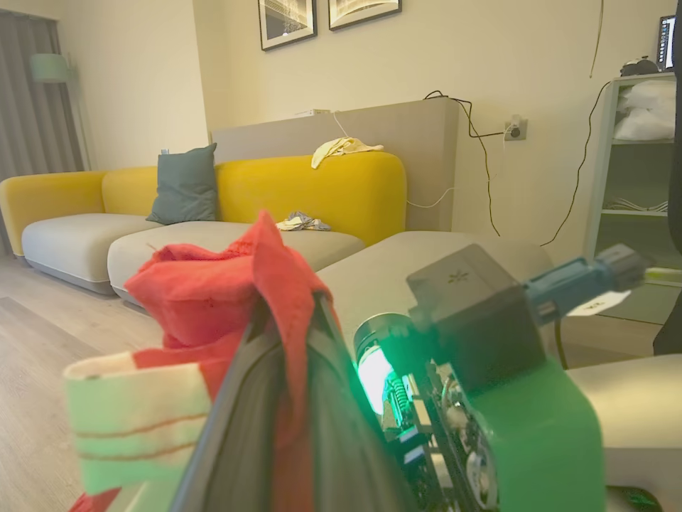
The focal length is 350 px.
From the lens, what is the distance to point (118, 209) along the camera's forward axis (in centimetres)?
239.8

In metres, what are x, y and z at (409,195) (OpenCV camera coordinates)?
(0.312, -0.280, 1.664)

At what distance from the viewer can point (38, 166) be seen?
2.809m

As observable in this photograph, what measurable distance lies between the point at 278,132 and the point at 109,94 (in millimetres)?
1925

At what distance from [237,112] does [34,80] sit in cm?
208.1

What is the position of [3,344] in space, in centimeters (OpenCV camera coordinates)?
(-136.8, 36.5, 124.7)

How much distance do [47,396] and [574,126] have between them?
2.201 metres

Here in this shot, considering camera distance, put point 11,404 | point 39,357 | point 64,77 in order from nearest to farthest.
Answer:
point 11,404, point 39,357, point 64,77

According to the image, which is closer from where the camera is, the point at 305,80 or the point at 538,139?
the point at 538,139

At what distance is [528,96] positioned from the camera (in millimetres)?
1599

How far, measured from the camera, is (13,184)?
2.070 meters

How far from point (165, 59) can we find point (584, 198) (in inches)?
103.86

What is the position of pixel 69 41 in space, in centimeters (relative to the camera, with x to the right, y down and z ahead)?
(-249.3, -198.2, 281.6)

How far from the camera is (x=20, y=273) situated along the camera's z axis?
212.3 cm

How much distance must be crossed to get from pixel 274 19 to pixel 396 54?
86.3cm

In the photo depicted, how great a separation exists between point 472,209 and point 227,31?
2010 mm

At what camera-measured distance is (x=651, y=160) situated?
1.339 m

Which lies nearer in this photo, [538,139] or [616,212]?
[616,212]

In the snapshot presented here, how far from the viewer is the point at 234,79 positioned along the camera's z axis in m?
2.357

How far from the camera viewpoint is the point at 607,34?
1.418m

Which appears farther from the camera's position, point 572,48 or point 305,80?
point 305,80

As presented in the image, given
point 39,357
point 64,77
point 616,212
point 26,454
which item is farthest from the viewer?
point 64,77

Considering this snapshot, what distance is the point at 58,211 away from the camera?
2.271 metres
